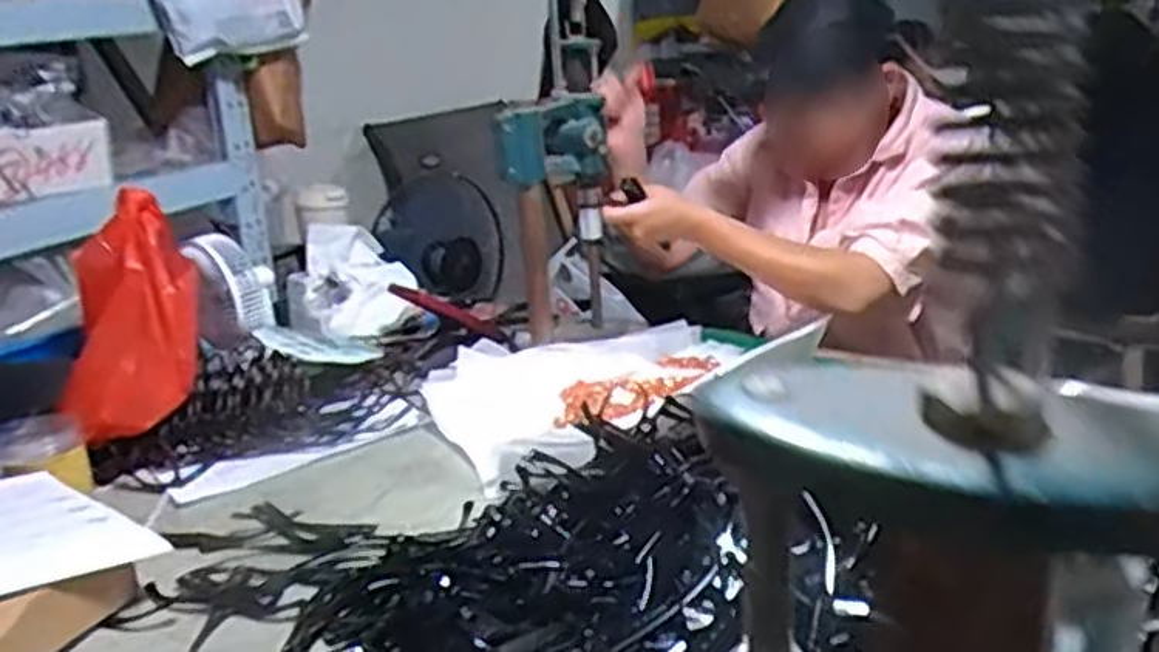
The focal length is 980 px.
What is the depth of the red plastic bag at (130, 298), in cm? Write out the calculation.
Endpoints: (135, 185), (116, 439)
Real span ≈ 27.2 cm
Apparent span = √((135 - 116)² + (439 - 185)²) = 255 px
Distance = focal length × real span / apparent span = 980 × 27.2 / 255 = 104.5 cm
